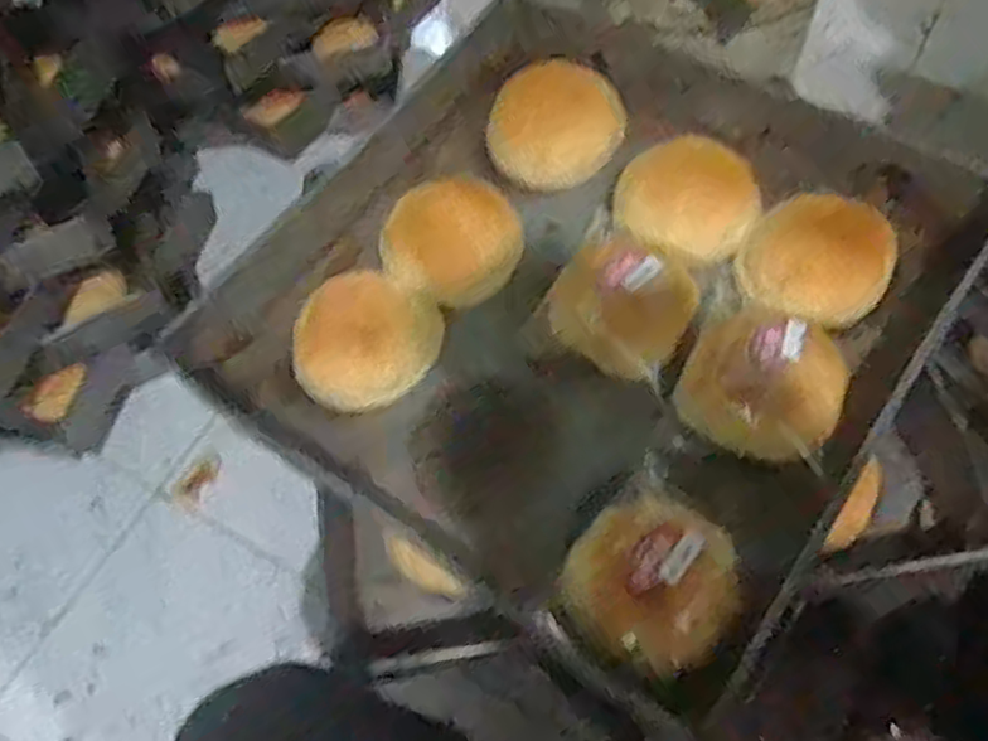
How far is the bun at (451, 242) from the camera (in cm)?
59.0
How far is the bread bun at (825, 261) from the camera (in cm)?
54.9
